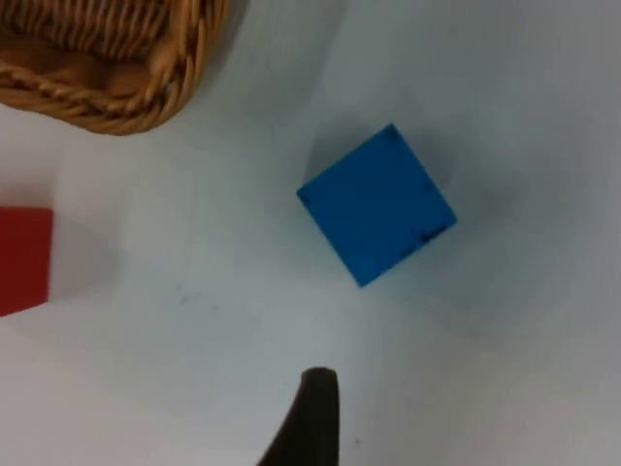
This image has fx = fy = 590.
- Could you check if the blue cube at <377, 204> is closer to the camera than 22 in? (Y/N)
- Y
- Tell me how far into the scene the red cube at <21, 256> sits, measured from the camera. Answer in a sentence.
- That's 10.9 in.
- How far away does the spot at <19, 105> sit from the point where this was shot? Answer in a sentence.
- It's roughly 9.6 in from the lens.
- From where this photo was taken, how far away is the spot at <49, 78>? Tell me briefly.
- 9.6 in, roughly.
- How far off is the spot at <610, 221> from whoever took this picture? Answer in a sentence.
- The spot at <610, 221> sits about 11.7 in away.
